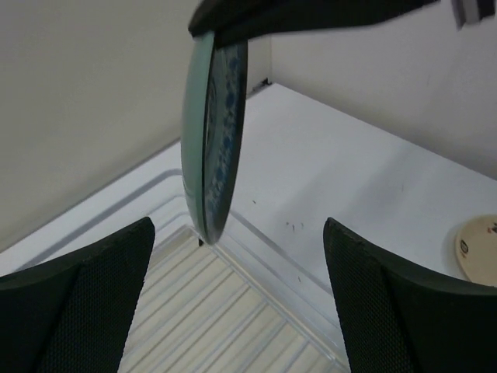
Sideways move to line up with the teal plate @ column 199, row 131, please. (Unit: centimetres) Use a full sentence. To be in line with the teal plate @ column 199, row 131, the fingertips should slide 1.5 cm to the left.
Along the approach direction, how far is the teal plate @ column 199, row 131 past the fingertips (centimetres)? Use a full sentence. Looking down the gripper's axis, the fingertips are behind the teal plate @ column 199, row 131 by 2.0 cm.
